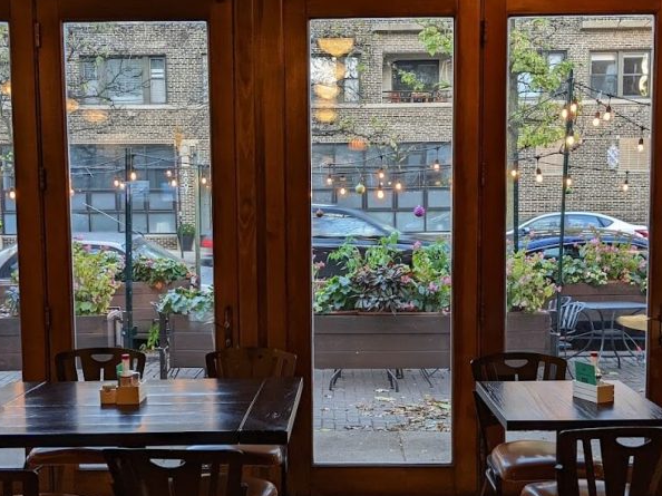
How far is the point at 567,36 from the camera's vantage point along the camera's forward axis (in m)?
4.12

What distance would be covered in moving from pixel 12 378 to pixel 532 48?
10.4ft

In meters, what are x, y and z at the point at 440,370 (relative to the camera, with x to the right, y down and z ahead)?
(0.57, 0.63, 4.23)

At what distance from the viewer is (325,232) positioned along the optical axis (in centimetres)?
416

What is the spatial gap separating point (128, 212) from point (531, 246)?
6.78ft

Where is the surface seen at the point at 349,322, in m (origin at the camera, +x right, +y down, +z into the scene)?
(0.09, 0.39, 4.25)

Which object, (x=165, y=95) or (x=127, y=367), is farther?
(x=165, y=95)

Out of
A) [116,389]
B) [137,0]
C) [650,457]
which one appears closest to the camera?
[650,457]

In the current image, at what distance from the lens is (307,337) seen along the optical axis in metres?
4.15

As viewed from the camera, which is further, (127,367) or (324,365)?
(324,365)

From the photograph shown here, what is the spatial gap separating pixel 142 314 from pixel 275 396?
125cm

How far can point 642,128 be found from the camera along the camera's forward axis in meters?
4.12

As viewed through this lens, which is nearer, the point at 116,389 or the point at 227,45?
the point at 116,389

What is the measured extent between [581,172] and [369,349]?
4.63 feet

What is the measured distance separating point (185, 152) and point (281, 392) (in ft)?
4.73

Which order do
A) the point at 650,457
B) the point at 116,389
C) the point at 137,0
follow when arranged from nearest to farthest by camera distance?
the point at 650,457
the point at 116,389
the point at 137,0

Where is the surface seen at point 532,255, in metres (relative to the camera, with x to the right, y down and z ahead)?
(1.03, 0.04, 4.19)

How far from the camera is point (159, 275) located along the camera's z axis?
13.8 feet

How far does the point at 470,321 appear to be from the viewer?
4143mm

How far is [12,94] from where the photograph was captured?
4.03 m

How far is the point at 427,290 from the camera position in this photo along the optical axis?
4.24 m

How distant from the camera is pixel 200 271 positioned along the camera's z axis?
13.7ft

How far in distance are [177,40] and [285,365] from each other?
1.70 m
